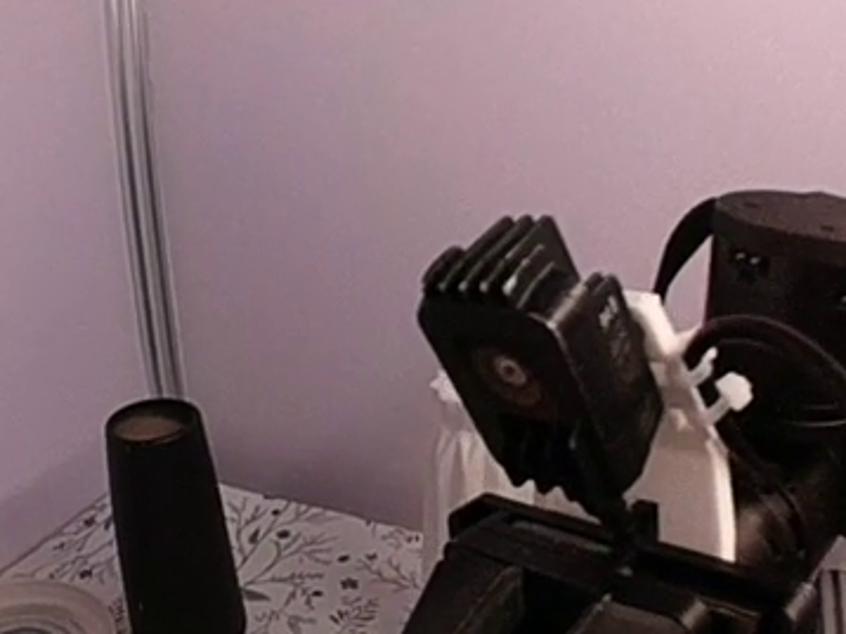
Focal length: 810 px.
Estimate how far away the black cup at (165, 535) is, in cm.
62.0
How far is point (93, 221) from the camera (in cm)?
81.5
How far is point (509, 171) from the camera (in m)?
0.68
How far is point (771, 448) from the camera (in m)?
0.20
